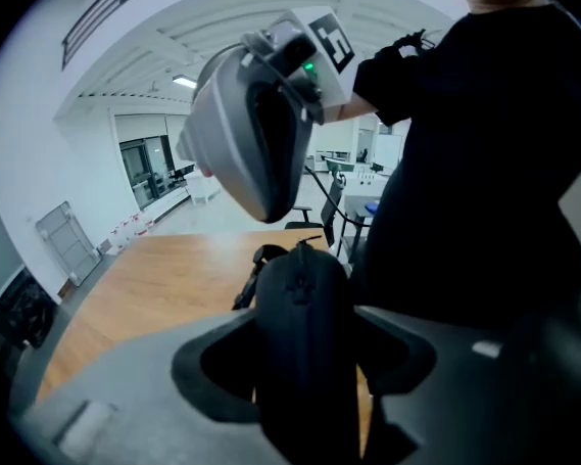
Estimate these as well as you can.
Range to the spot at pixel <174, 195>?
340.5 centimeters from the camera.

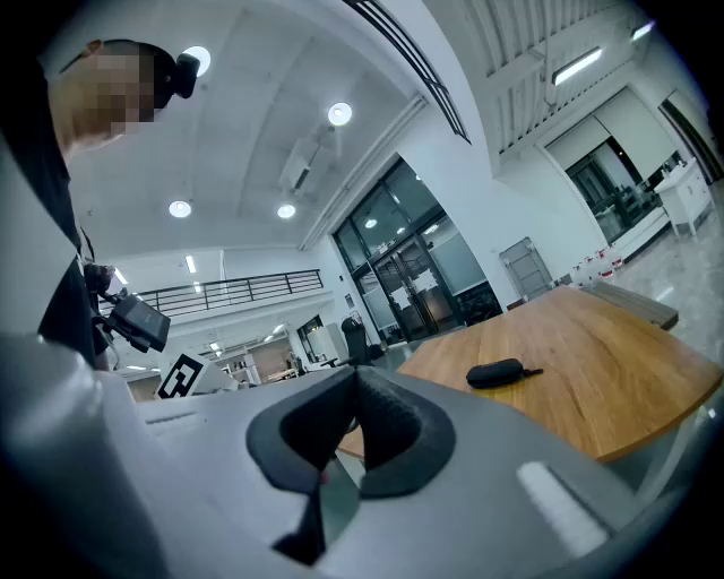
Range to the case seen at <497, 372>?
33.1 centimeters from the camera.

